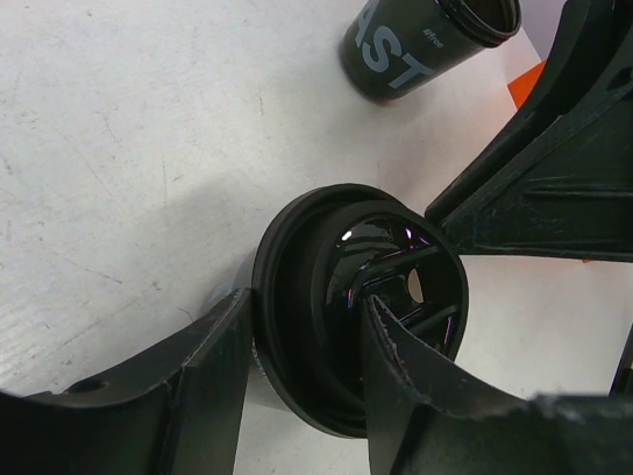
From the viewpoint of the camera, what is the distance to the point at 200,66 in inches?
10.63

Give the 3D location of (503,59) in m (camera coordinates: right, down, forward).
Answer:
(0.209, -0.198, 0.513)

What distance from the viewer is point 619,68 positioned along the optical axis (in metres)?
0.151

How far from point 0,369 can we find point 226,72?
0.642 feet

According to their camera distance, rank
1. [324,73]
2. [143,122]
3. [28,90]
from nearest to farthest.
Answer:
1. [28,90]
2. [143,122]
3. [324,73]

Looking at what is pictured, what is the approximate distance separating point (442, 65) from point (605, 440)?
30.8 cm

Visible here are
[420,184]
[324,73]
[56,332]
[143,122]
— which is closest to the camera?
[56,332]

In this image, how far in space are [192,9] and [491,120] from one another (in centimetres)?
30.3

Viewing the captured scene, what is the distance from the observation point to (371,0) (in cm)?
31.0

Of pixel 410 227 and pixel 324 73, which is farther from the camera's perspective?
pixel 324 73

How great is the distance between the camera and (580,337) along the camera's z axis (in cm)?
42.6

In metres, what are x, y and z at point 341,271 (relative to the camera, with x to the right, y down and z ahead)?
(0.008, 0.011, 0.146)

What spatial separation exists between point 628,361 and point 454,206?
0.411 metres

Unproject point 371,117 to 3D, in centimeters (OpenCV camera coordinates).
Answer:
(4.2, -9.0, 34.6)

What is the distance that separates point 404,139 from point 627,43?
212 millimetres

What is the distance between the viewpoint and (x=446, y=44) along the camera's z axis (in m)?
0.284

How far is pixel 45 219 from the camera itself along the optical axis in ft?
0.650

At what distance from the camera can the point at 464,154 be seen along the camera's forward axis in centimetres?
40.6

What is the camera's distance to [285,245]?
148 millimetres

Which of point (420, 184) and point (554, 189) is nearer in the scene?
point (554, 189)

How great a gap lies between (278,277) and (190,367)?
0.062 meters

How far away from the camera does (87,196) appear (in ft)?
0.693
